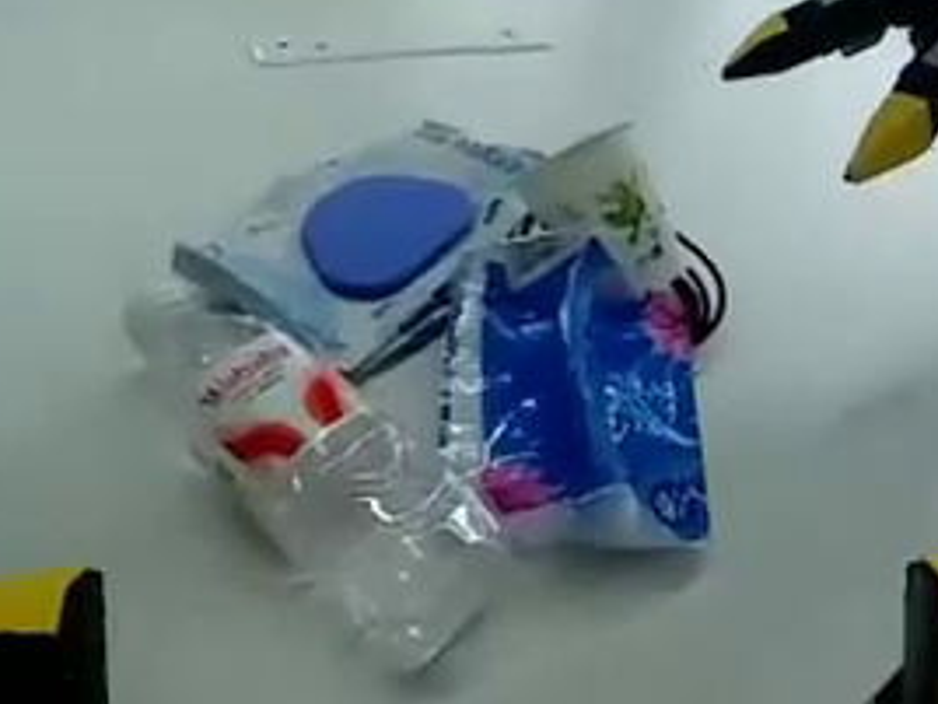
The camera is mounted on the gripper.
**Discarding the one that sits lower in the picture, which of the blue tissue pack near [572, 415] or the blue disc is kept?**
the blue disc

**If you reflected this image in a mirror held along its side edge, would the reflection show the blue tissue pack to the left or right of the blue disc?**
left

**If the blue disc and the paper cup traded places, would the blue disc end up to the right or left of the paper cup?**
right

